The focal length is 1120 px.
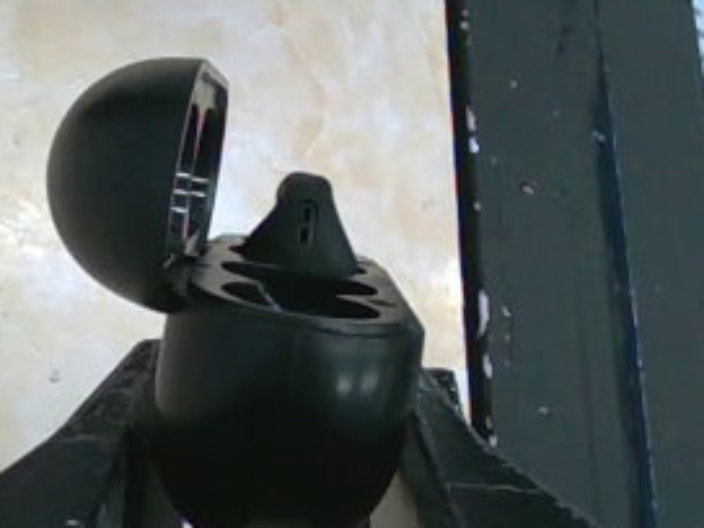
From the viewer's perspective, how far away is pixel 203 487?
4.36 inches

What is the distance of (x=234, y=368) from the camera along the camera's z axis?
0.107m

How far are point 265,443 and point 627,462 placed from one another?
296 millimetres

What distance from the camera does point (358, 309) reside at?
0.118m

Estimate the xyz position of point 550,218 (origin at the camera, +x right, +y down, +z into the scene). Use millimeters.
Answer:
(68, -16, 396)

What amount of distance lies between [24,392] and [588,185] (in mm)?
218

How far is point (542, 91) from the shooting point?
410 millimetres

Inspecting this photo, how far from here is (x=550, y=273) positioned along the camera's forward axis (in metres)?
0.389

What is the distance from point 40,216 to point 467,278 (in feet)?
0.472

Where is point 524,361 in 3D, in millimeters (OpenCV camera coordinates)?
(55, 32, 373)

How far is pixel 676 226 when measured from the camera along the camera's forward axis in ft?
1.387

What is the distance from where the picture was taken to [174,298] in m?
0.121

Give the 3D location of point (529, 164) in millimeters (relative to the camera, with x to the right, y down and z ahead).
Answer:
(61, -35, 397)

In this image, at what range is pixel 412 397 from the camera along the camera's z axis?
11.6cm

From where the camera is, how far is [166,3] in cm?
33.9

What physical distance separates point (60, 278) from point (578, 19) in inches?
9.08
